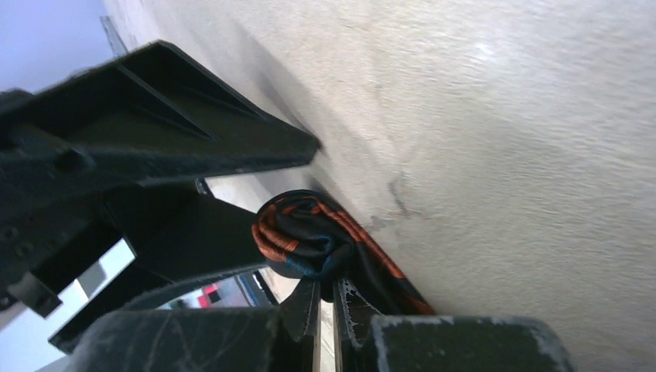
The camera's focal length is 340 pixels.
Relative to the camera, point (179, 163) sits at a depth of 0.117 m.
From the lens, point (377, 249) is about 0.130 m away.
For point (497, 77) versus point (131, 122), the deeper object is point (131, 122).
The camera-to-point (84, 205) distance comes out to 0.144 m.
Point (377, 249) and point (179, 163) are 0.079 m apart.
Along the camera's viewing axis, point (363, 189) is 0.125 m out.
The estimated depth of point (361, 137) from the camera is 0.113 m.
